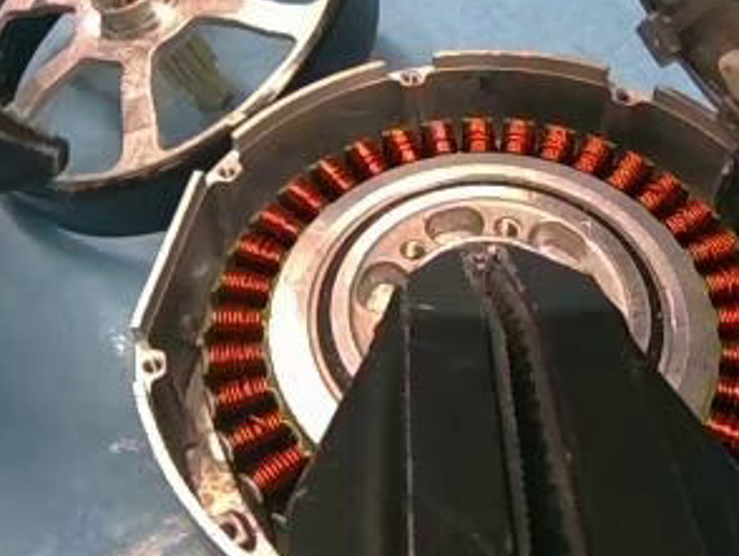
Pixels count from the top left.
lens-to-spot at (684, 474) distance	6.8 cm
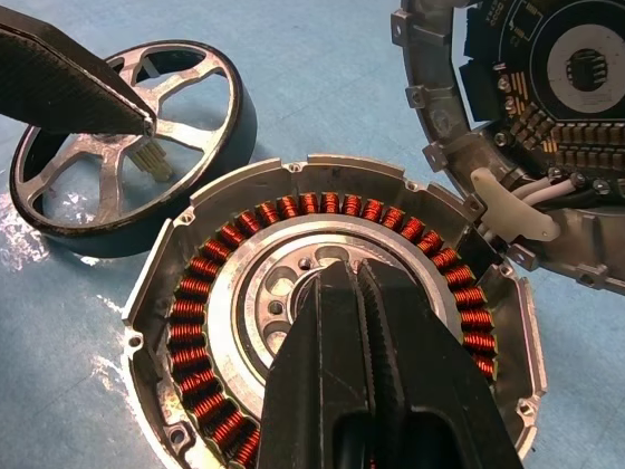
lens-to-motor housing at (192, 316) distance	10.9 cm
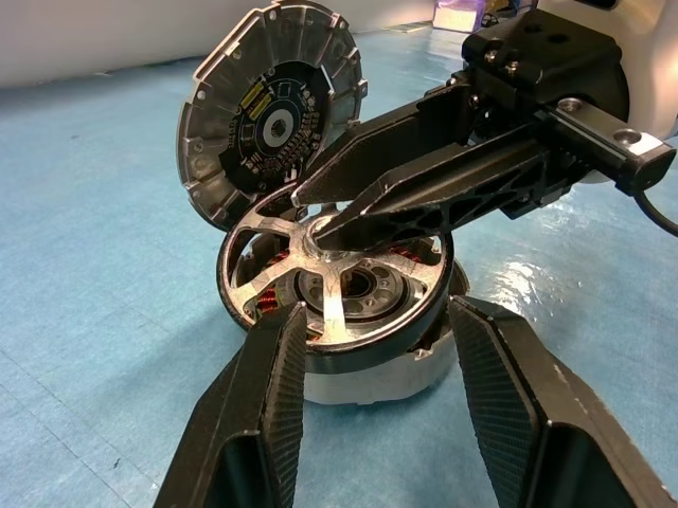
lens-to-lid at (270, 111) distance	15.1 cm
